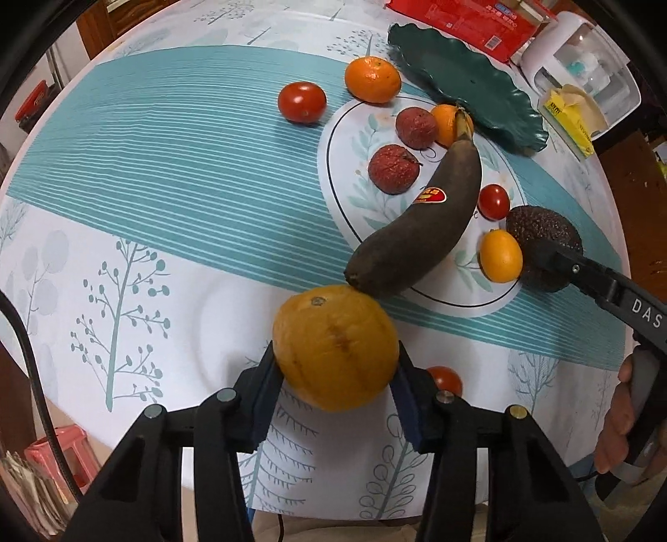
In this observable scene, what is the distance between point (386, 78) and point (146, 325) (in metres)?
0.229

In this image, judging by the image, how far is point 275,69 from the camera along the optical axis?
16.4 centimetres

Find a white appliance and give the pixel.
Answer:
[584,58]

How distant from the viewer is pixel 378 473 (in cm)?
12.0

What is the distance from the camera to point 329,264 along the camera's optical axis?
138 mm

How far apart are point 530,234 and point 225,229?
0.193 meters

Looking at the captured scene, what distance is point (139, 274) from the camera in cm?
11.7

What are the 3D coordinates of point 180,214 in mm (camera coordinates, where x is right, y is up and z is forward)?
(-89, 40, 127)

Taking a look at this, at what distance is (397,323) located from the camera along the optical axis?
5.48 inches

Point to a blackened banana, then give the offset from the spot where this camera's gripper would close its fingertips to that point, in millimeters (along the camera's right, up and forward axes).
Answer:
[421, 227], offset (41, 60, -19)

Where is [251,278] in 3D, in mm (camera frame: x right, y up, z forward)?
(-42, 2, 129)

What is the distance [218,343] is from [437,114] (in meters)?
0.215

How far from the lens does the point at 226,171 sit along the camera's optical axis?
13.8cm

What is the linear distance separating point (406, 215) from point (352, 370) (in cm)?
7.6

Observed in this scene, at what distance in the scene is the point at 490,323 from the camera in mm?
152

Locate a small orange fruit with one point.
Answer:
(500, 256)

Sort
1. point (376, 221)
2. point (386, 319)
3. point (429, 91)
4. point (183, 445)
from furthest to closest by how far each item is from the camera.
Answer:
point (429, 91) → point (376, 221) → point (386, 319) → point (183, 445)

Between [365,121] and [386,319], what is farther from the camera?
[365,121]

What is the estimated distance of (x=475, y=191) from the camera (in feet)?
0.433

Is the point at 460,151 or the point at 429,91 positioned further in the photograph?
the point at 429,91
